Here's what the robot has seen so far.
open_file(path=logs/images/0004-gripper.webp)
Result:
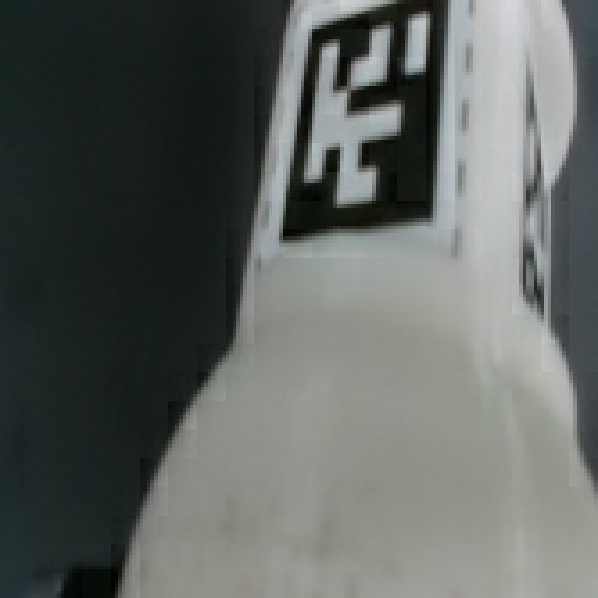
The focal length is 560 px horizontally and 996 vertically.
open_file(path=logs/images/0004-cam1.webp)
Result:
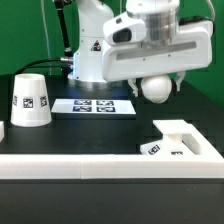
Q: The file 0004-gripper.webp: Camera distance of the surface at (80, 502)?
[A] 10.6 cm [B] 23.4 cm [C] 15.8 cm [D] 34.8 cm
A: [C] 15.8 cm
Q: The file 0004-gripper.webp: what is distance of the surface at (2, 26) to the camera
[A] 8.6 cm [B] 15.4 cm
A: [B] 15.4 cm
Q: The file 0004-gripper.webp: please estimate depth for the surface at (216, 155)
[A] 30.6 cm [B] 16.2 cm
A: [B] 16.2 cm
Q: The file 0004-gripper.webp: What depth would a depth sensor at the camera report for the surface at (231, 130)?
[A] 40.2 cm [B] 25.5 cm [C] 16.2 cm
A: [C] 16.2 cm
